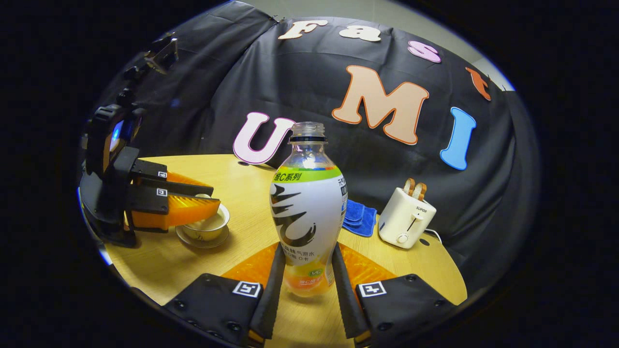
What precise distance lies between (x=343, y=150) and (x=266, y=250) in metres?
0.649

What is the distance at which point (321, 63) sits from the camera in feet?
1.937

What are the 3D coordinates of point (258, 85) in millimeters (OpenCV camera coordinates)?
(-311, -633, 747)

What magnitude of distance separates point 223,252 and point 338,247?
197mm

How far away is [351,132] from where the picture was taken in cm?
66.0

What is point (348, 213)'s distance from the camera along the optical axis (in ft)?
1.674

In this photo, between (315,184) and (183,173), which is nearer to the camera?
(315,184)

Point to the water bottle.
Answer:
[306,212]

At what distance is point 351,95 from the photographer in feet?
1.930

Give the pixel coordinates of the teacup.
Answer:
(208,231)

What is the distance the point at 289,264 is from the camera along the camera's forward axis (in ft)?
0.380

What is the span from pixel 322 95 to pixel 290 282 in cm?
78.4

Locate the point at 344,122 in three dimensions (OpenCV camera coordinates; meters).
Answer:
(0.154, -0.288, 0.654)

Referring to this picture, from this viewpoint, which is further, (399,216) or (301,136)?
(399,216)

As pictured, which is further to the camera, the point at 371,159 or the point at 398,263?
the point at 371,159

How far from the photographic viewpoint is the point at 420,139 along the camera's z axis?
564 mm

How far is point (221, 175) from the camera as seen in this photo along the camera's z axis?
1.655 ft

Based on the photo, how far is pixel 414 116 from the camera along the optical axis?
535 mm

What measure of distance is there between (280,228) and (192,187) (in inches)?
6.81
